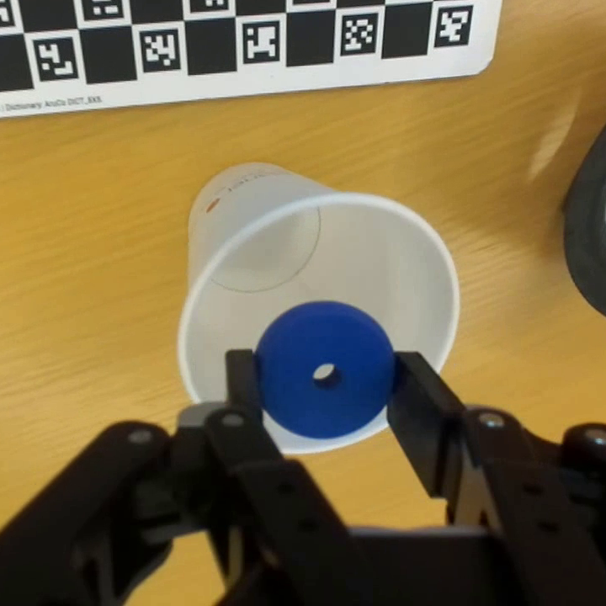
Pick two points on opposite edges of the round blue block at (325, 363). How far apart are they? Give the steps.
True size ≈ 3.9 cm
Edge pixels: (321, 302), (330, 439)
Size in pixels = √((330 − 321)² + (439 − 302)²) = 137 px
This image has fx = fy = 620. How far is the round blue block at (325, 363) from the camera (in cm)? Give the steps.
Distance from the camera = focal length × true size ÷ size in pixels = 620 × 3.9 ÷ 137 = 17.6 cm
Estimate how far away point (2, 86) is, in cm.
23.8
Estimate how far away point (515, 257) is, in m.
0.312
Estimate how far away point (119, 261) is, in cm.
28.4
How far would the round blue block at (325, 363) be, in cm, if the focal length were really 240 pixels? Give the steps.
Distance from the camera = focal length × true size ÷ size in pixels = 240 × 3.9 ÷ 137 = 6.8 cm
